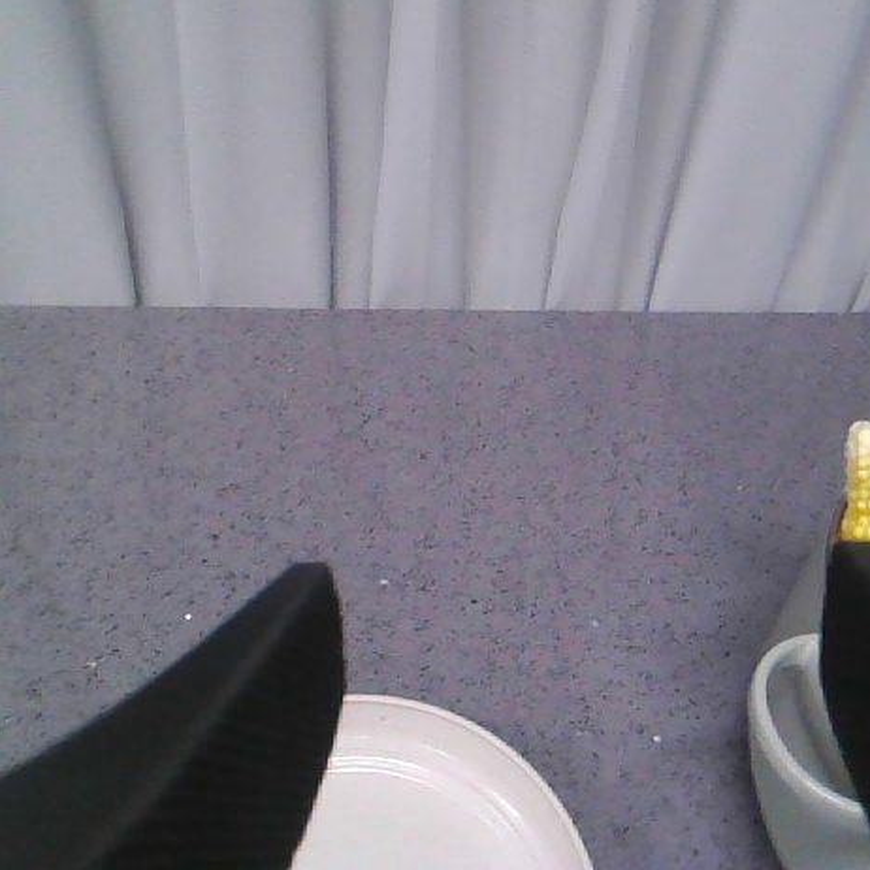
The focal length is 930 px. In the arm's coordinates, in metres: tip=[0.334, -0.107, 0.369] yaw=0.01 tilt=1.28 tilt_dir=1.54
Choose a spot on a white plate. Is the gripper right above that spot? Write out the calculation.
White plate: pixel (420, 789)
Going straight down, the gripper lands: below the picture
Error right in the picture ≈ -0.020 m
Error up in the picture ≈ 0.127 m
Picture right, in the arm's axes = (cos(yaw), sin(yaw)) = (cos(0.01), sin(0.01)) = (1.000, 0.010)
Picture up, in the arm's axes = (-sin(yaw), cos(yaw)) = (-0.010, 1.000)
Move = error right × picture right + error up × picture up = -0.020 × (1.000, 0.010) + 0.127 × (-0.010, 1.000) = (-0.021, 0.127) m
New position = tip + move = (0.334, -0.107) + (-0.021, 0.127) = (0.313, 0.020) m
Length of the move = √((-0.021)² + 0.127²) = 0.129 m
Lined up (within 0.02 m)? 0.129 ≥ 0.02, so no
